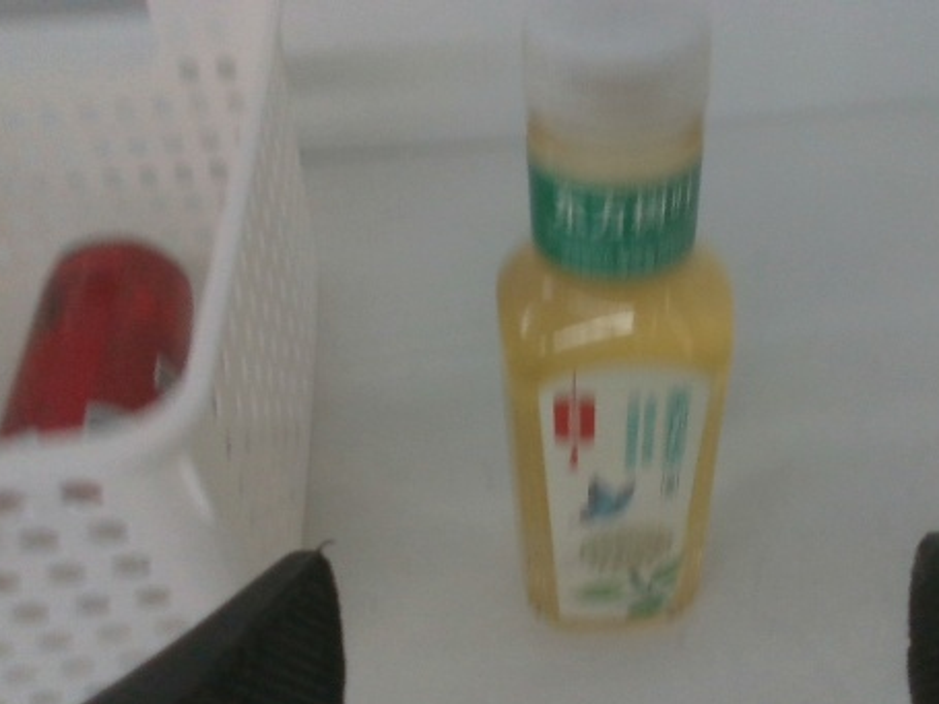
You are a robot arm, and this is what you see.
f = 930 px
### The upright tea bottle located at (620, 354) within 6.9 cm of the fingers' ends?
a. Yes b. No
b

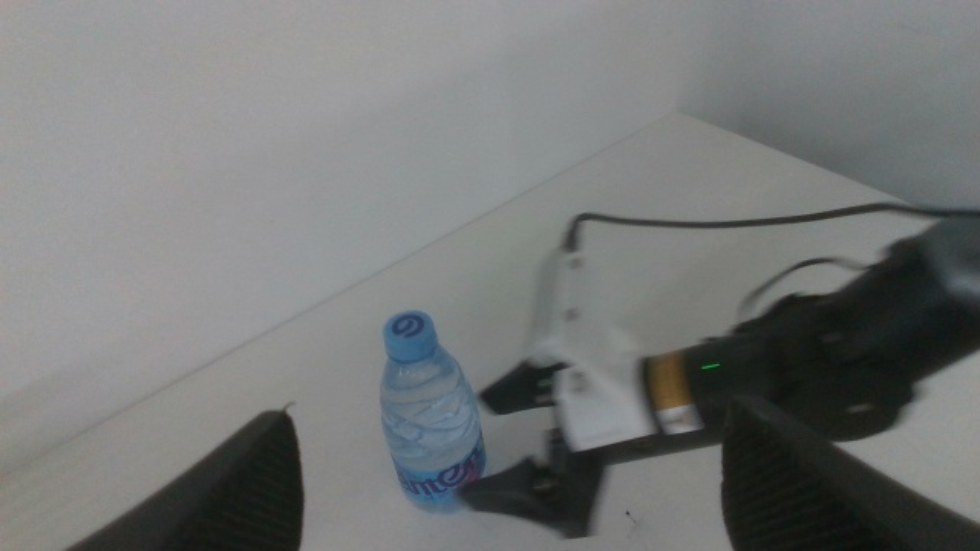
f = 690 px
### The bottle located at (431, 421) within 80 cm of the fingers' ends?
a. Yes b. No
a

